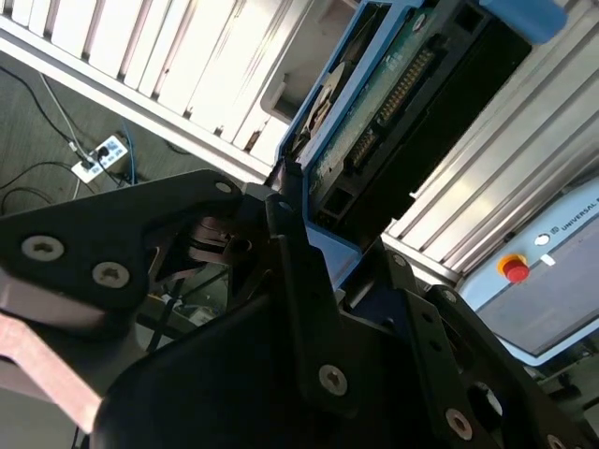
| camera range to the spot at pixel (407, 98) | 11.1 centimetres. |
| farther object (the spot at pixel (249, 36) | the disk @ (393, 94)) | The spot at pixel (249, 36). |
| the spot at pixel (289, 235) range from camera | 10.1 centimetres. |
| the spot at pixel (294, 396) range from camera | 6.2 centimetres. |
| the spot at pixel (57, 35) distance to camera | 38.8 centimetres. |
